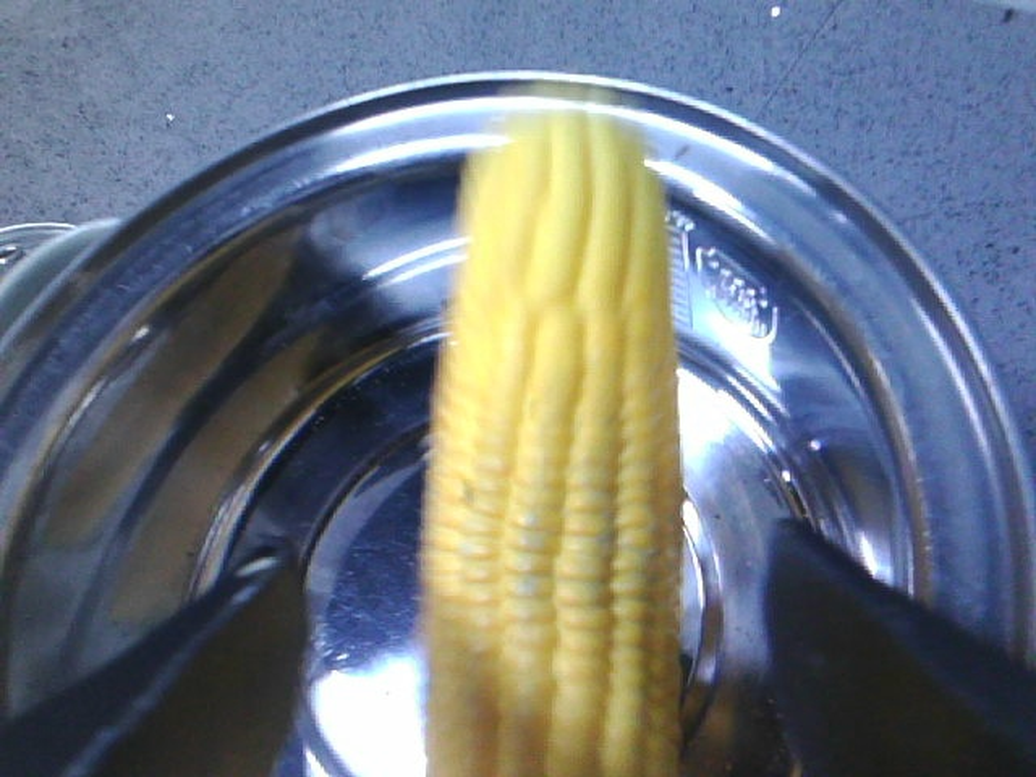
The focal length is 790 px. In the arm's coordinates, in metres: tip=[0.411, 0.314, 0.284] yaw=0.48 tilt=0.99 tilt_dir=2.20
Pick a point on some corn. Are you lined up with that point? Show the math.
Corn: pixel (552, 538)
Where the gripper would land if lowered vertically: (540, 604)
Gap right in the image ≈ 0.003 m
Gap up in the image ≈ 0.010 m
Image right, in the arm's axes = (cos(yaw), sin(yaw)) = (cos(0.48), sin(0.48)) = (0.887, 0.462)
Image up, in the arm's axes = (-sin(yaw), cos(yaw)) = (-0.462, 0.887)
Move = gap right × image right + gap up × image up = 0.003 × (0.887, 0.462) + 0.010 × (-0.462, 0.887) = (-0.002, 0.010) m
Target = tip + move = (0.411, 0.314) + (-0.002, 0.010) = (0.409, 0.324) m
Length of the move = √((-0.002)² + 0.010²) = 0.010 m
Lined up (within 0.02 m)? 0.010 < 0.02, so yes
